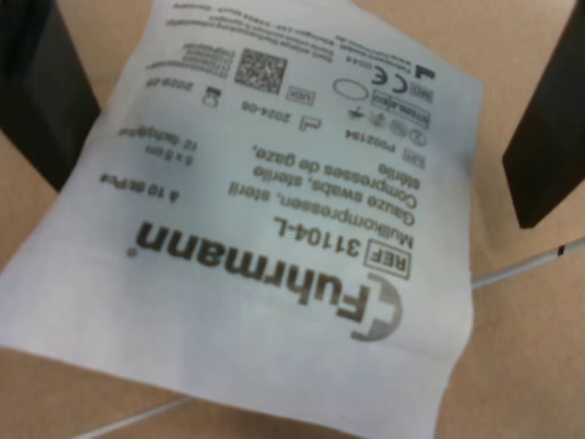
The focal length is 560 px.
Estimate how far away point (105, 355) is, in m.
0.076
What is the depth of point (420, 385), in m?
0.081
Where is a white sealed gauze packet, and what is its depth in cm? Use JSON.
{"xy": [273, 210], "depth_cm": 8.5}
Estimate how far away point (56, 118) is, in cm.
9.0
